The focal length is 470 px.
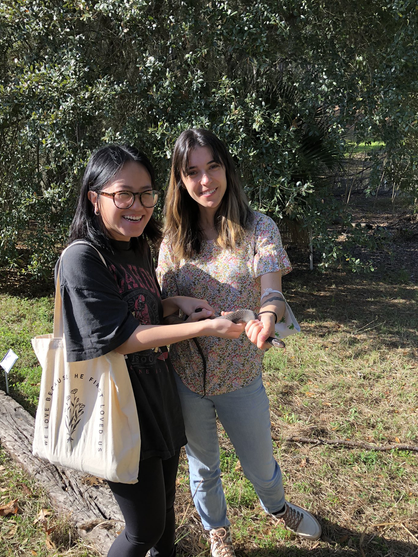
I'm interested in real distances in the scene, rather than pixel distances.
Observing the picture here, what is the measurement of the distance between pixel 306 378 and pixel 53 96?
3999mm

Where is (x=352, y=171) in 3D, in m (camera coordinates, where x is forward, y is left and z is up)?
(13.14, -4.04, 3.02)

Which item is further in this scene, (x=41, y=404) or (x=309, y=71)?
(x=309, y=71)

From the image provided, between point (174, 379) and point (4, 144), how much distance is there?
571 cm

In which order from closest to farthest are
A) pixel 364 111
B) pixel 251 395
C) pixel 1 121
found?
pixel 251 395
pixel 364 111
pixel 1 121

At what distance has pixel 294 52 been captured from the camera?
5118 millimetres

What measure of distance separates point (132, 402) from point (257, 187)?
3.92 metres

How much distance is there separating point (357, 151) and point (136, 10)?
2929 millimetres

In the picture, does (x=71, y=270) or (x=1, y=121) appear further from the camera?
(x=1, y=121)

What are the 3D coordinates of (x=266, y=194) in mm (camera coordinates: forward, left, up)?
(4966, -608, 894)

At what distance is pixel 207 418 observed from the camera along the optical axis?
207cm

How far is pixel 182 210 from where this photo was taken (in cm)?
212

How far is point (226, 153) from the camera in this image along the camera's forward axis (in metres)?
2.05

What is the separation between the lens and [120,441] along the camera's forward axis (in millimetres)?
1525

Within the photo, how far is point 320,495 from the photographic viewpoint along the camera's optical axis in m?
2.89

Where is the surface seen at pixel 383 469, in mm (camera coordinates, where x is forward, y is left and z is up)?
(3109, -1169, -1282)

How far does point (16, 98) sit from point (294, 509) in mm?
5147

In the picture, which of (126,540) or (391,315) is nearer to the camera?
(126,540)

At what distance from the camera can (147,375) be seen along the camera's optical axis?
1703 mm

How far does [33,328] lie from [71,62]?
9.94 feet

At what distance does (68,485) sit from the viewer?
2.82m

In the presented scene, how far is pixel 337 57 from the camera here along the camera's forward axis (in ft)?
15.5

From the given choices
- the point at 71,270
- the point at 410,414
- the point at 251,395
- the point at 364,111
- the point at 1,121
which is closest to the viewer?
the point at 71,270
